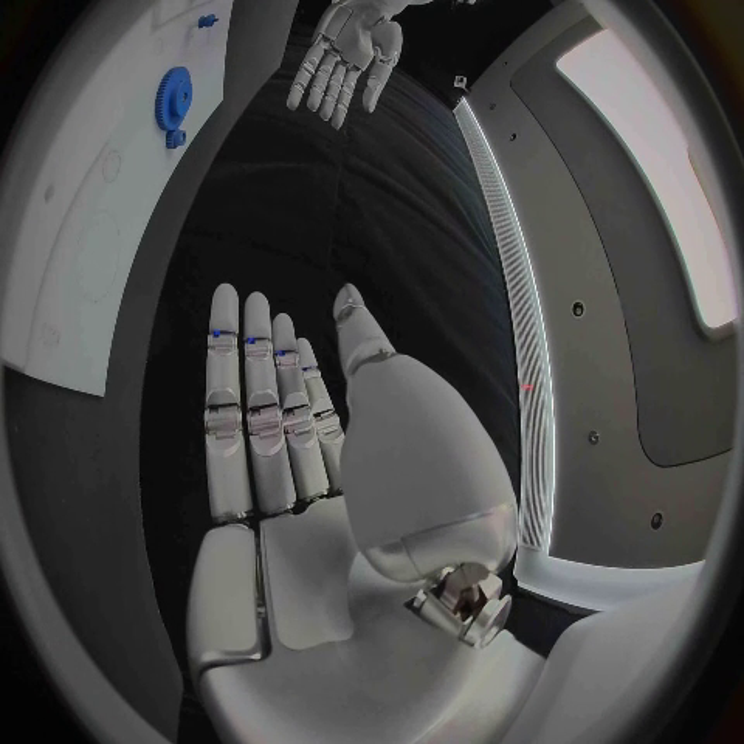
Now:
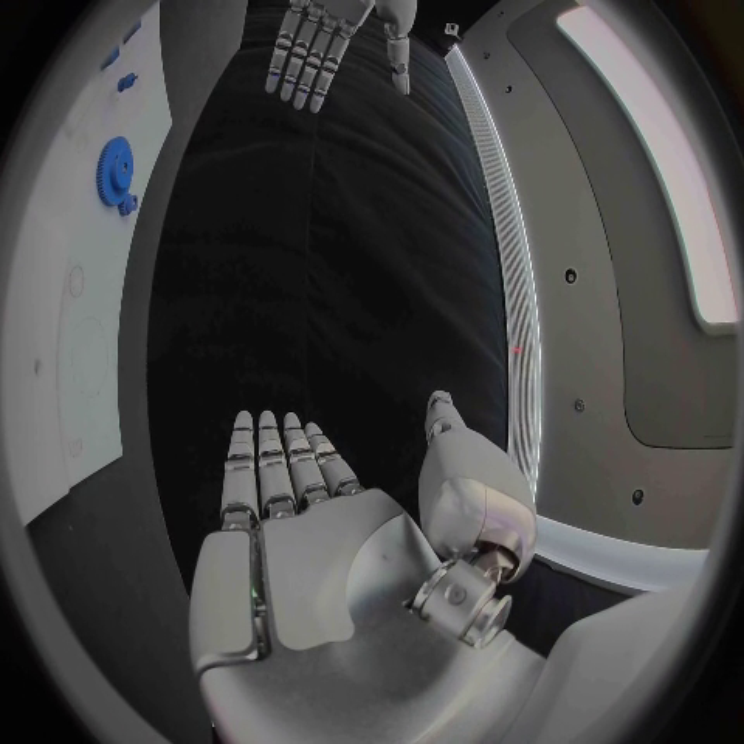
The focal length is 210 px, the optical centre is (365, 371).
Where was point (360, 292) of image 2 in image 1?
[378, 314]
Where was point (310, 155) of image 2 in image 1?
[335, 182]
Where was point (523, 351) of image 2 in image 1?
[534, 387]
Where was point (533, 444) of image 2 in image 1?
[548, 482]
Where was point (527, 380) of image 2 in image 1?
[539, 417]
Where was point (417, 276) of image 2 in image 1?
[433, 307]
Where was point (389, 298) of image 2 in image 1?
[407, 324]
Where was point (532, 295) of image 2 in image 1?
[541, 333]
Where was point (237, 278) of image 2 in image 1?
[258, 281]
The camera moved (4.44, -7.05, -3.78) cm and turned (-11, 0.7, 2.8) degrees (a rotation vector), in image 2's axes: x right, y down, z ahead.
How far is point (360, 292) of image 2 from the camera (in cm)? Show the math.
Match in image 1: (378, 314)
Lens distortion: too large to triangulate
Estimated depth ~ 70.4 cm
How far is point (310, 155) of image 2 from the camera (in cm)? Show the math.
Match in image 1: (335, 182)
Lens distortion: too large to triangulate
Estimated depth ~ 60.9 cm
